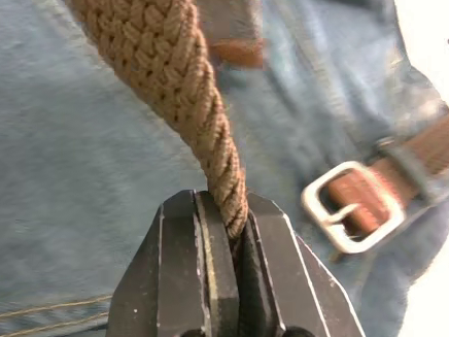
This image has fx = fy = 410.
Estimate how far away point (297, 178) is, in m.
0.234
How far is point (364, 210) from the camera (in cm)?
22.7
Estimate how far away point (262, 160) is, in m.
0.229
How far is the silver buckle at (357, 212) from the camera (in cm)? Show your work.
True size ≈ 4.7 cm
Opposite edges: (326, 173), (379, 240)
Size in pixels = √((379 - 326)² + (240 - 173)²) = 85 px
Distance from the camera = focal length · true size / size in pixels = 410 · 4.7 / 85 = 22.7 cm
